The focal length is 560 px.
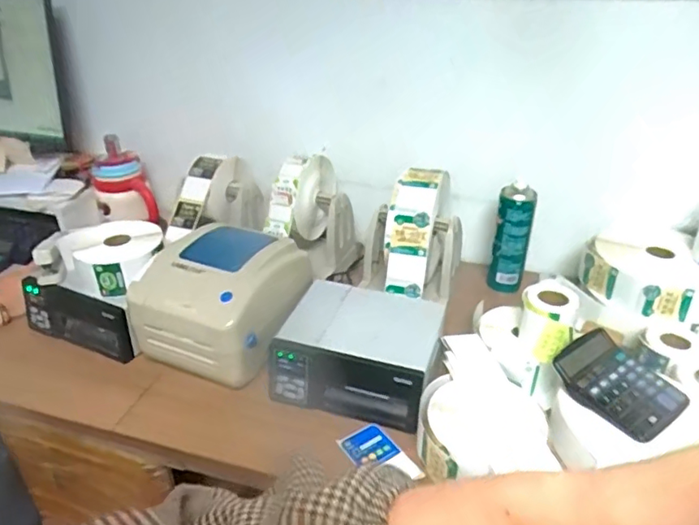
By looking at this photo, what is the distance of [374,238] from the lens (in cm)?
103.1

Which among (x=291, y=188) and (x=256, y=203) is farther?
(x=256, y=203)

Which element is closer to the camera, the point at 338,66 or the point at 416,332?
the point at 416,332

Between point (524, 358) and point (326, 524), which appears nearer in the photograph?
point (326, 524)

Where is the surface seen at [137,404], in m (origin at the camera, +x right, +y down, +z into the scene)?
(-0.308, 0.206, 0.812)

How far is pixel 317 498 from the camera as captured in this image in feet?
0.75

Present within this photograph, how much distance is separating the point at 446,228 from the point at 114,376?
0.60 meters

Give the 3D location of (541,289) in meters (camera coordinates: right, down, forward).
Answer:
(0.292, 0.041, 0.849)

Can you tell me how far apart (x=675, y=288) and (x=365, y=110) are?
0.73 metres

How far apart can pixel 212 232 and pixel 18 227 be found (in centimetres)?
62.4

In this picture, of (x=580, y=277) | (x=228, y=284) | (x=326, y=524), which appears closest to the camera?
(x=326, y=524)

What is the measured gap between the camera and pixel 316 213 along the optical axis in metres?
1.07

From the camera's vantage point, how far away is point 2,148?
1307mm

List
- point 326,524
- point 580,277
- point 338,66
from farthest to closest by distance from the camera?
point 338,66 > point 580,277 > point 326,524

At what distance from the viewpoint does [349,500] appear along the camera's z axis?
0.23 metres

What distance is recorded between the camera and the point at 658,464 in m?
0.18

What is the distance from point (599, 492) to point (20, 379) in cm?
93.7

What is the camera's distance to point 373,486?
239mm

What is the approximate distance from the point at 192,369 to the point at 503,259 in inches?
23.16

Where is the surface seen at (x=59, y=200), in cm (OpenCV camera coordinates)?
(-62.0, -13.3, 119.3)

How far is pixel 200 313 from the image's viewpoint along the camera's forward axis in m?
0.78

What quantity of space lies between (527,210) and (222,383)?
1.976ft

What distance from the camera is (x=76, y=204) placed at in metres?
1.18
